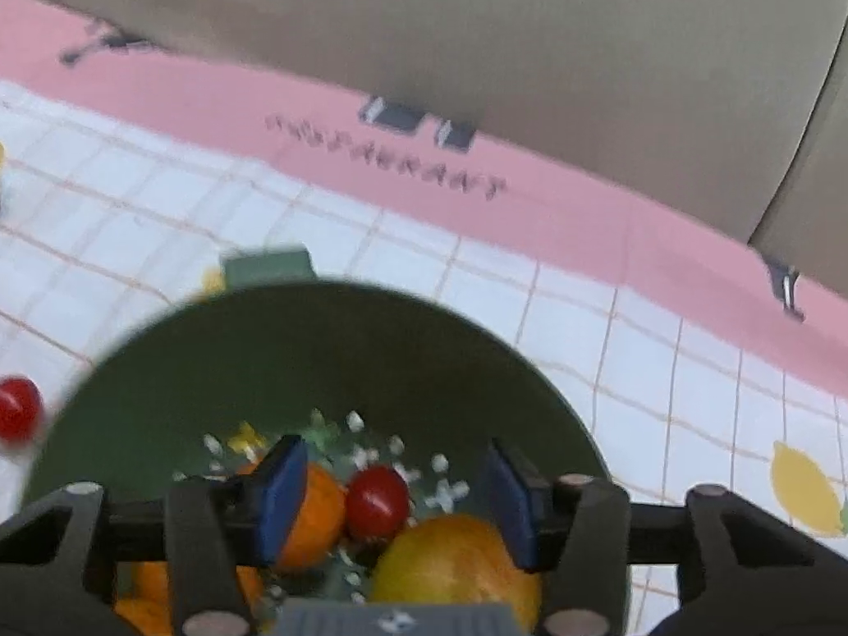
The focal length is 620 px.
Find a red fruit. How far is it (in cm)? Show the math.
Position in the image: (377, 505)
Edge pixels: (345, 504), (409, 500)
Size in pixels = √((409 − 345)² + (504 − 500)²) = 64 px
Actual size ≈ 2.5 cm
Distance = focal length × actual size / size in pixels = 620 × 2.5 / 64 = 24.2 cm
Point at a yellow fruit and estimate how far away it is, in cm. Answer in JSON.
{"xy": [801, 487], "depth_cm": 28.6}
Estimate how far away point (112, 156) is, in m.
0.364
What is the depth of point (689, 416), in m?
0.309
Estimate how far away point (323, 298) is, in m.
0.221
